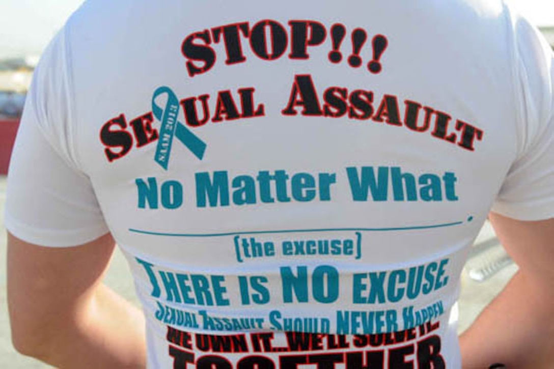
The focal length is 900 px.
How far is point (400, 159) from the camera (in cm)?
76.2
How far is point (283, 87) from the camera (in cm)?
74.7
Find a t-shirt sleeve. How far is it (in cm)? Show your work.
Pixel: (51, 164)
Opposite edges: (52, 246), (56, 36)
Span in the image = √((56 - 52)² + (246 - 36)²) = 210 px
True span ≈ 19.0 cm
Depth = focal length · true span / span in the image = 900 · 19.0 / 210 = 81.4 cm
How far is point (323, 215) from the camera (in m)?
0.77
